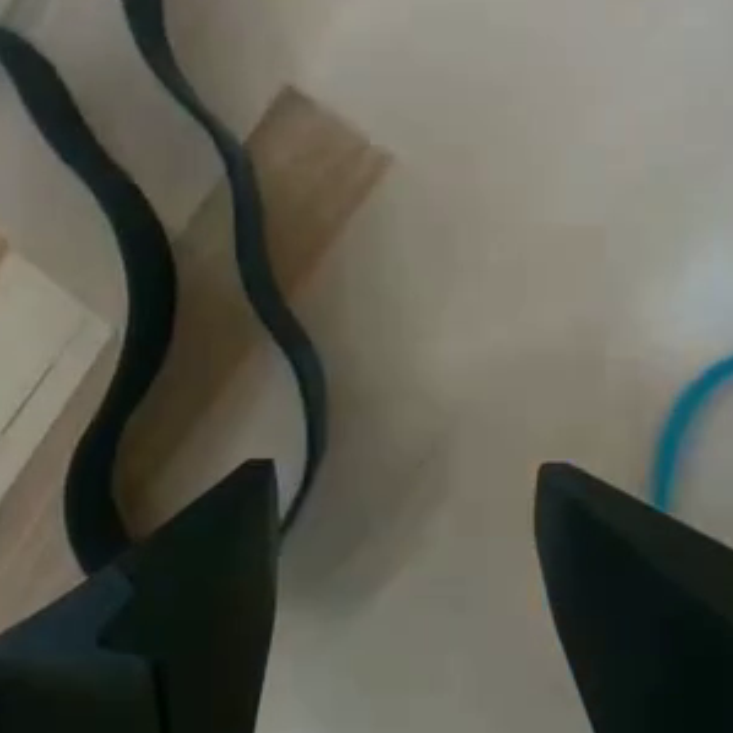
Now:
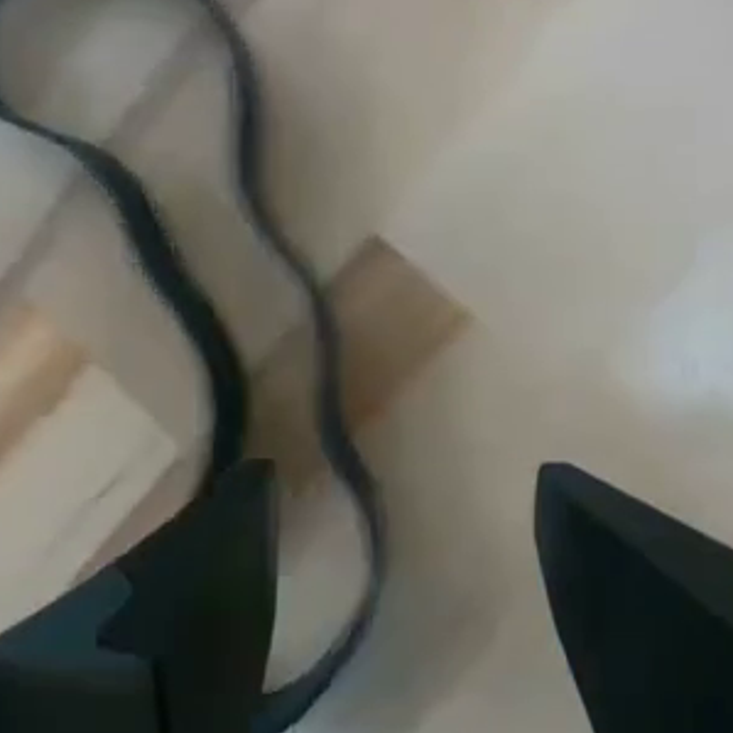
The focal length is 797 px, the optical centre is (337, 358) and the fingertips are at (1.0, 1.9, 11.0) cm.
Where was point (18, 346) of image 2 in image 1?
out of view
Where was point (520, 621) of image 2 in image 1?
[471, 475]
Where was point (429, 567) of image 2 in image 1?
[372, 424]
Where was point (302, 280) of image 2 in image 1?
[219, 141]
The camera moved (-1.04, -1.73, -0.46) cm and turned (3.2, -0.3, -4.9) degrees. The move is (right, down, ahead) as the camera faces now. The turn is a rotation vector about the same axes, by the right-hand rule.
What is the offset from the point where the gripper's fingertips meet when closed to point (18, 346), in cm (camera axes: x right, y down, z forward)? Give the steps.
Same point in image 1: out of view, so can't triangulate
Depth ≈ 15.1 cm
Right of the camera = (x − centre x) × depth ÷ focal length = (18 − 337) × 15.1 ÷ 797 = -6.0 cm
Down from the camera = (y − centre y) × depth ÷ focal length = (346 − 358) × 15.1 ÷ 797 = -0.2 cm
From the fingertips = (right, down, depth) − fingertips = (-6.0, -0.2, 15.1) − (1.0, 1.9, 11.0) = (-7.0, -2.1, 4.1) cm
Would the fingertips close on that exact spot? no
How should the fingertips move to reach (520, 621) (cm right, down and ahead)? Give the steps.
Same point in image 1: (471, 475)
Lens distortion: small
Without the rotation = (471, 475) rotated by (-3.2, 0.3, 4.9) degrees = (464, 532)
Parallax in y = 532 − 621 = -89 px
Pixels from centre = 532 − 358 = 174 px
Depth = (focal length × move down − pixels from centre × move ahead) ÷ parallax = (797 × (-1.73) − 174 × (-0.46)) ÷ (-89) = (-1378.81 − (-80.04)) ÷ (-89) = -1298.77 ÷ (-89) = 14.6 cm
Right of the camera = (x − centre x) × depth ÷ focal length = (520 − 337) × 14.6 ÷ 797 = 3.4 cm
Down from the camera = (y − centre y) × depth ÷ focal length = (621 − 358) × 14.6 ÷ 797 = 4.8 cm
From the fingertips = (right, down, depth) − fingertips = (3.4, 4.8, 14.6) − (1.0, 1.9, 11.0) = (2.4, 2.9, 3.6) cm
Would the fingertips close on that exact spot? no
